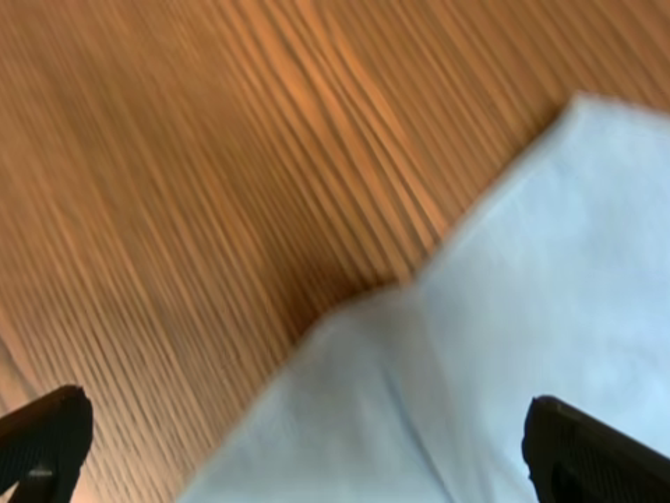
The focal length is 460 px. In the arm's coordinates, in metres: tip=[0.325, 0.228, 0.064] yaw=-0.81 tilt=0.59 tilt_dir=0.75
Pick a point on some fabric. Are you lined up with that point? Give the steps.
Fabric: pixel (578, 302)
Where the gripper would land: (307, 370)
Gap right in the picture ≈ 0.099 m
Gap up in the picture ≈ 0.026 m
Picture right, in the arm's axes = (cos(yaw), sin(yaw)) = (cos(-0.81), sin(-0.81)) = (0.689, -0.724)
Picture up, in the arm's axes = (-sin(yaw), cos(yaw)) = (0.724, 0.689)
Move = gap right × picture right + gap up × picture up = 0.099 × (0.689, -0.724) + 0.026 × (0.724, 0.689) = (0.087, -0.054) m
Target = tip + move = (0.325, 0.228) + (0.087, -0.054) = (0.412, 0.174) m
Length of the move = √(0.087² + (-0.054)²) = 0.102 m
Lined up (within 0.02 m)? 0.102 ≥ 0.02, so no
